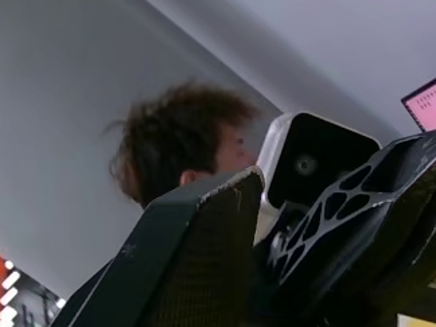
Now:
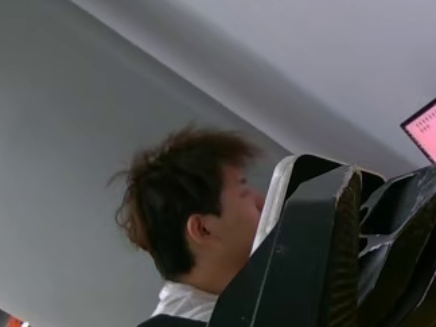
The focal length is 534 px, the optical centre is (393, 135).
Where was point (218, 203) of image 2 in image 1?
[213, 161]
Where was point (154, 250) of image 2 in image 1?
[145, 202]
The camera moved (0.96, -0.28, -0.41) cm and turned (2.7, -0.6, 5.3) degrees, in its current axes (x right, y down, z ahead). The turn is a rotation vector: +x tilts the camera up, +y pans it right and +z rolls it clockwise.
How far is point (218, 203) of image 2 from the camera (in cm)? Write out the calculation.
Match in image 1: (213, 161)
Lens distortion: small
With the camera's turn undone = (213, 161) rotated by (-2.7, 0.6, -5.3) degrees = (223, 202)
Disparity in x = 223 − 218 = 5 px, too small to triangulate
Depth ≈ 85.4 cm
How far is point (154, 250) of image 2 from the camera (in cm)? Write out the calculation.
Match in image 1: (145, 202)
Lens distortion: small
With the camera's turn undone = (145, 202) rotated by (-2.7, 0.6, -5.3) degrees = (158, 250)
Disparity in x = 158 − 154 = 4 px, too small to triangulate
Depth ≈ 86.2 cm
